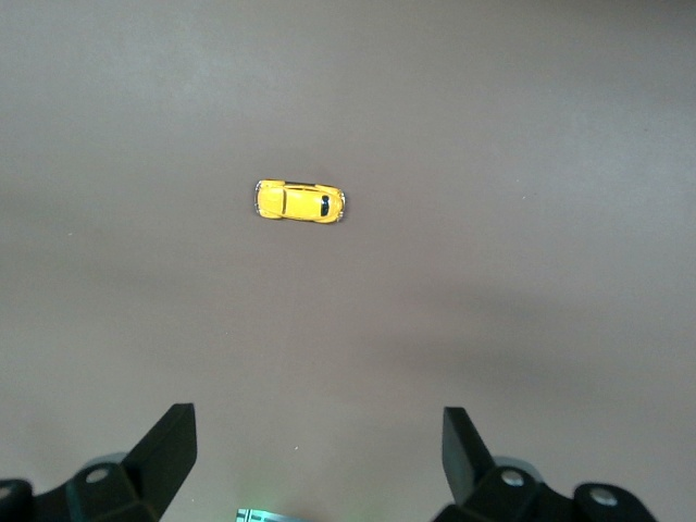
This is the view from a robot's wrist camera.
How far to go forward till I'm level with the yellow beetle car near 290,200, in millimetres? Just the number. 359
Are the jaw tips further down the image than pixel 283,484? no
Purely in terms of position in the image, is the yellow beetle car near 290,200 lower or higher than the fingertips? higher
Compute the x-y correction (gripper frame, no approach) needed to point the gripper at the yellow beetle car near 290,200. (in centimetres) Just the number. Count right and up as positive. -5.8, 9.4
